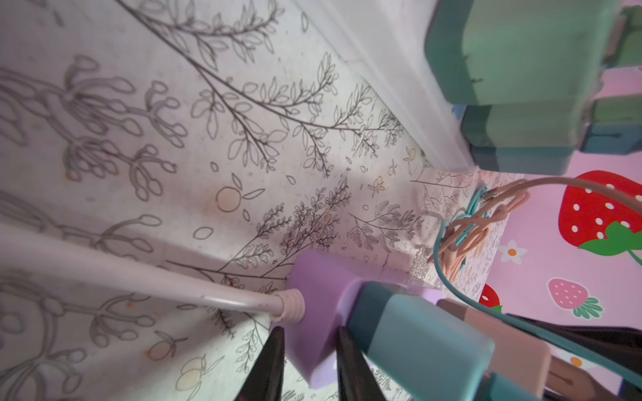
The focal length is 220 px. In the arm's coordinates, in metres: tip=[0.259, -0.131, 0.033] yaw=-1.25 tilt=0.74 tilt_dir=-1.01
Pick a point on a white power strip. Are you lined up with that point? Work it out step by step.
White power strip: at (375, 31)
Going straight down, the gripper lands at: (313, 334)
Gap right in the image ≈ 0.024 m
Gap up in the image ≈ 0.107 m
Image right, in the arm's axes = (cos(yaw), sin(yaw)) = (cos(-1.25), sin(-1.25)) = (0.315, -0.949)
Image up, in the arm's axes = (-sin(yaw), cos(yaw)) = (0.949, 0.315)
Move = gap right · image right + gap up · image up = 0.024 · (0.315, -0.949) + 0.107 · (0.949, 0.315) = (0.109, 0.011) m
New position = tip + move = (0.259, -0.131) + (0.109, 0.011) = (0.368, -0.120) m
Distance to move = √(0.109² + 0.011²) = 0.110 m
Lined up (within 0.02 m)? 0.110 ≥ 0.02, so no
